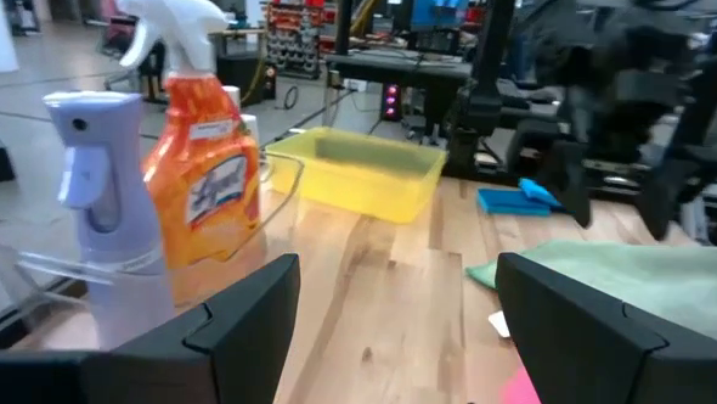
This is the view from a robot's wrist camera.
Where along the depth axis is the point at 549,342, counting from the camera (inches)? 3.2
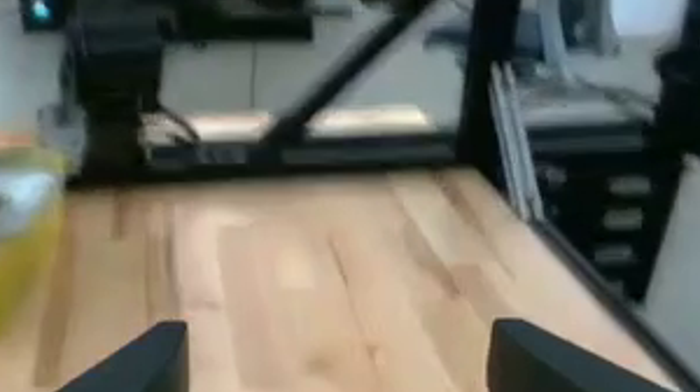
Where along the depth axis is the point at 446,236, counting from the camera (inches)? 25.9
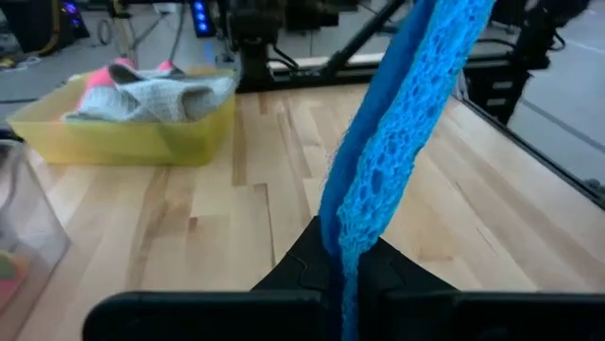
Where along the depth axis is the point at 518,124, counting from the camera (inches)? 89.1
